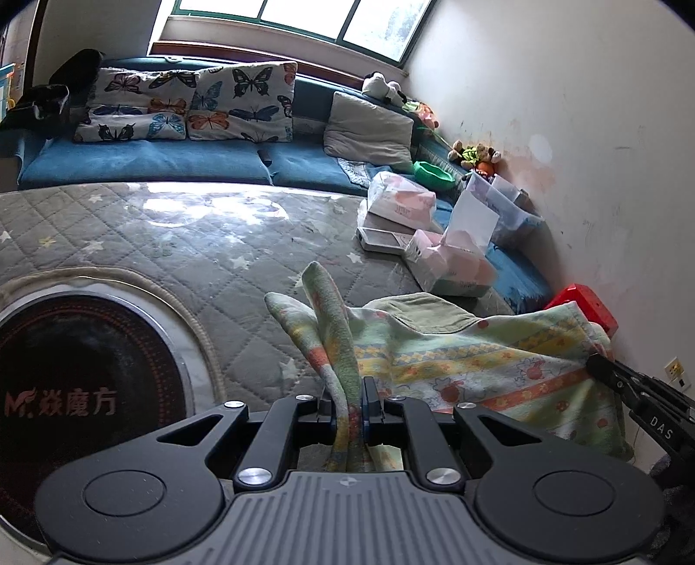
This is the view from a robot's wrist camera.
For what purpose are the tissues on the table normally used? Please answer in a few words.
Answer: Wiping hands, faces or noses.
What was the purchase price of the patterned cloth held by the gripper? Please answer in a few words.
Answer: The photo cannot show this.
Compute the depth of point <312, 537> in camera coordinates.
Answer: 4.3 centimetres
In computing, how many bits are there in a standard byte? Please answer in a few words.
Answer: Eight bits.
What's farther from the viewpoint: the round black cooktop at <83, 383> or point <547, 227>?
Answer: Point <547, 227>
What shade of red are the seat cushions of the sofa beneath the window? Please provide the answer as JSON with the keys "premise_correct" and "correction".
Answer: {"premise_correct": false, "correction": "The seat cushions of the sofa are blue, not red."}
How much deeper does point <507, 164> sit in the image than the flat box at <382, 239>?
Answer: 123.6 centimetres
